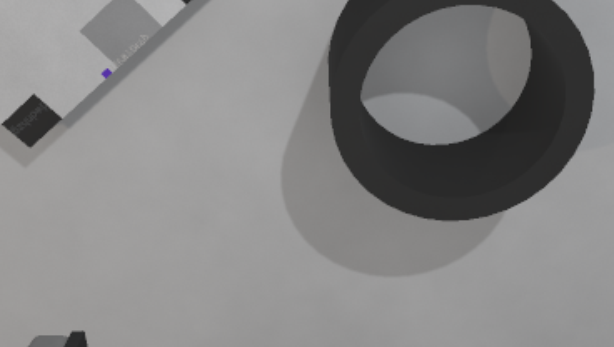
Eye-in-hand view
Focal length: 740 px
distance camera to the spot at (12, 0) ... 28.4 cm
range to the spot at (459, 144) ... 32.3 cm
the spot at (586, 54) or the spot at (596, 75) farther away ... the spot at (596, 75)
